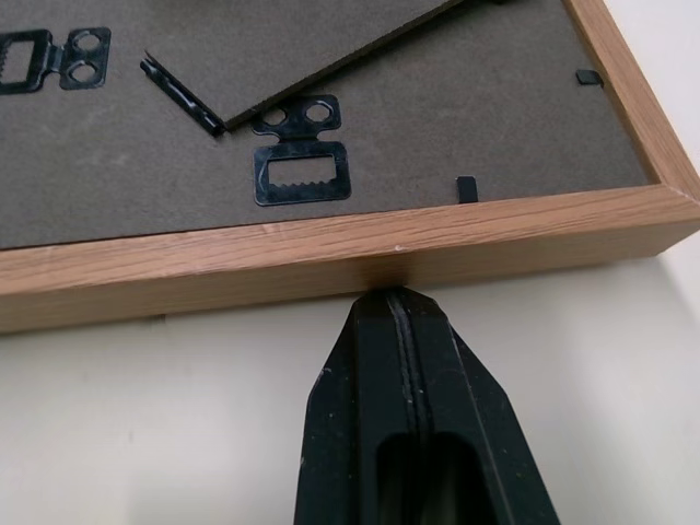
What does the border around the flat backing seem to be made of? Light brown wood
Tell me the distance between the grey-brown panel at x=410, y=120 and point x=18, y=488. ~11 cm
quick q: point x=18, y=488 under 20 cm from the cam? Yes
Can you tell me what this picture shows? It shows the back of a wooden picture frame with black metal hangers and a folding stand on its grey-brown backing, lying on a white surface with a black gripper at its edge.
Compare point x=281, y=268 with the grey-brown panel at x=410, y=120: which one is closer to the camera? Point x=281, y=268
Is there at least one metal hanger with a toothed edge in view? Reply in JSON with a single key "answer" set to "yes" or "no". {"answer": "yes"}
